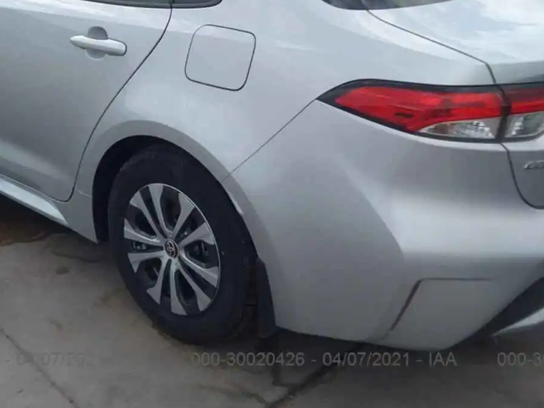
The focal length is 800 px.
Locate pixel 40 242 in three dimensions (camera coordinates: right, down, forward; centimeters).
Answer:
(-102, 17, 344)

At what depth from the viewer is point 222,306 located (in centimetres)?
260

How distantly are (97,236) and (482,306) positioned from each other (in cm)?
142

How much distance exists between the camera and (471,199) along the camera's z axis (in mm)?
2185

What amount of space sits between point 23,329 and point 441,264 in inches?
60.5

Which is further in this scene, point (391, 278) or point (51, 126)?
point (51, 126)

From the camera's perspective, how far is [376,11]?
7.54ft

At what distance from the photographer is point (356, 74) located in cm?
216

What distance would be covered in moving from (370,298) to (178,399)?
748 millimetres

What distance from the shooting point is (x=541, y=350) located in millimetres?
2979

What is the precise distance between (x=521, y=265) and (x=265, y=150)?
0.75 m

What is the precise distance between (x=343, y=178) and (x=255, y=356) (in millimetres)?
912

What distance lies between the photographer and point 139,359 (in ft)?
9.08

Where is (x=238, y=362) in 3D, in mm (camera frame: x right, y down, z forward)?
(-121, 540, 2799)

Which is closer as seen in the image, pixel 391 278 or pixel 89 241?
pixel 391 278

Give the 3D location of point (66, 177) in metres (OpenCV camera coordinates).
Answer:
(-0.77, -0.10, 2.94)

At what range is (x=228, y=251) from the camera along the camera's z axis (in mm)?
2492

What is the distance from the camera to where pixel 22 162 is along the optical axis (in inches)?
122

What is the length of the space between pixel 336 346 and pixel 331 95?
1.11 meters

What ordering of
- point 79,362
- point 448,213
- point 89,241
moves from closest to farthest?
point 448,213 → point 79,362 → point 89,241

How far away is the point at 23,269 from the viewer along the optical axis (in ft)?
10.6

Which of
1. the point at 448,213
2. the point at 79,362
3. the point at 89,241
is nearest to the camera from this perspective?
the point at 448,213

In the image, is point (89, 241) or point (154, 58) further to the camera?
point (89, 241)
